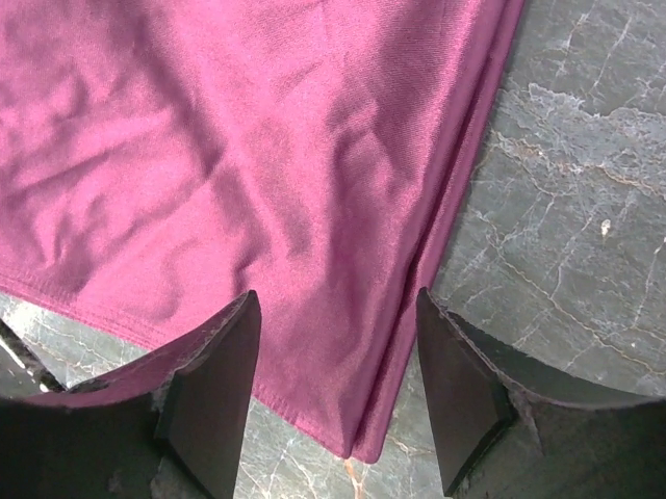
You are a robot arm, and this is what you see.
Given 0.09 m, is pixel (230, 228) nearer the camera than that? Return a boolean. False
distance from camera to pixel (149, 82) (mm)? 206 mm.
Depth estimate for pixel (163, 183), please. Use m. 0.208 m.
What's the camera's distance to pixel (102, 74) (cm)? 21.3 cm.
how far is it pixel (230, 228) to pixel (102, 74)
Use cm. 9.8 cm.
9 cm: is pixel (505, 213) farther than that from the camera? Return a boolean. True
